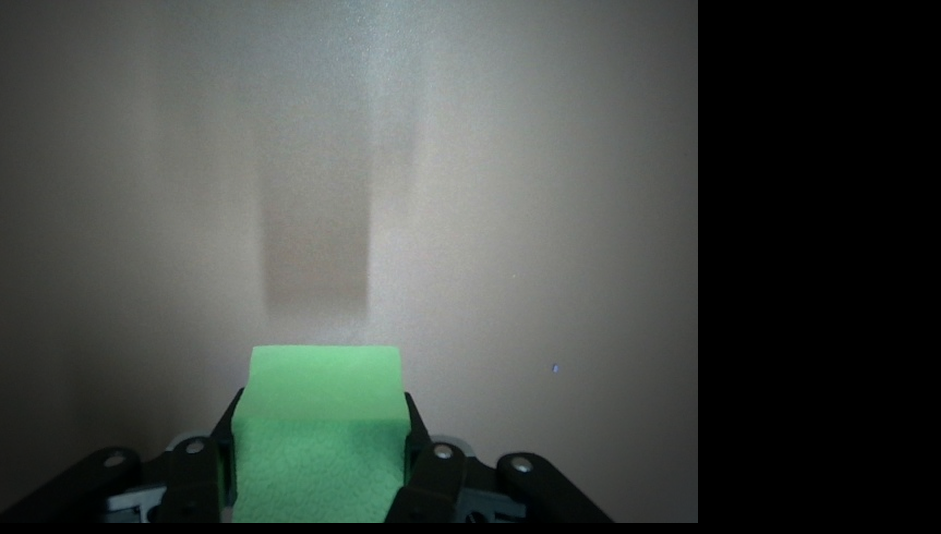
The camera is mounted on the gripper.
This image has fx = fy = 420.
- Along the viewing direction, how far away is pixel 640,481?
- 30.6cm
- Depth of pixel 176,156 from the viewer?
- 24.5cm
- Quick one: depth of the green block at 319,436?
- 12.4cm
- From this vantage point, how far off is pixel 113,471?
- 10.4cm
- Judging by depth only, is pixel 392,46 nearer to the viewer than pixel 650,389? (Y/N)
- Y
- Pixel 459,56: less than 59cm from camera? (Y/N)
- Y
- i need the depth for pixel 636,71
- 24.5cm
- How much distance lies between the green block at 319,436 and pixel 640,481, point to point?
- 30.6cm
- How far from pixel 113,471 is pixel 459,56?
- 24.9cm
